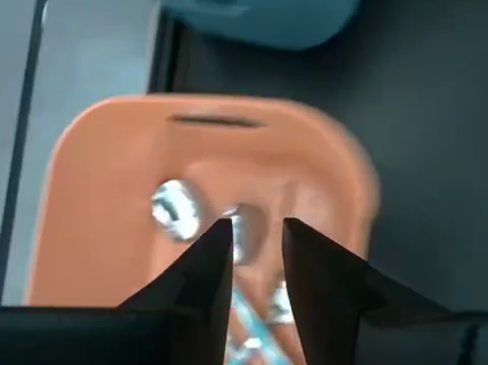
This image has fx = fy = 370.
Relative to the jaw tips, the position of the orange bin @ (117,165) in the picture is higher.
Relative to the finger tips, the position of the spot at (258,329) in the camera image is lower.
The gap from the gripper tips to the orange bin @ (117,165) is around 18.4 centimetres.
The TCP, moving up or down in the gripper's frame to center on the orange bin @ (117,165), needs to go 3.5 centimetres down.
